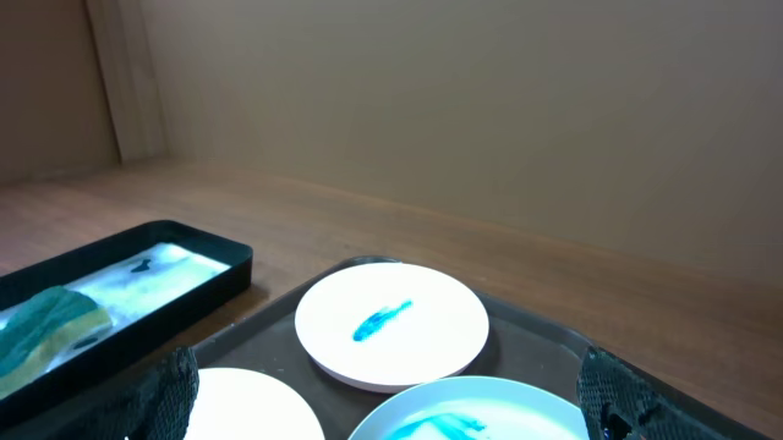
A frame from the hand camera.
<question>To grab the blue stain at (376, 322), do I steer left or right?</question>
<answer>I'd say left.</answer>
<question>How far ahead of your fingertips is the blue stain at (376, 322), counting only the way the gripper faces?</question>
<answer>Still 25.0 cm.</answer>
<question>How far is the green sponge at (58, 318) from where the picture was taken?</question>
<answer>About 35.3 cm.</answer>
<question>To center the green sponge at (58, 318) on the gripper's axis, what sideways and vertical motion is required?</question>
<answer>The gripper should go 29.8 cm to the left and 15.7 cm down.</answer>
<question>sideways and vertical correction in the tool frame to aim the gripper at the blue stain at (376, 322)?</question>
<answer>Aligning the claw with the blue stain at (376, 322) in gripper coordinates takes 1.4 cm to the left and 19.1 cm down.</answer>
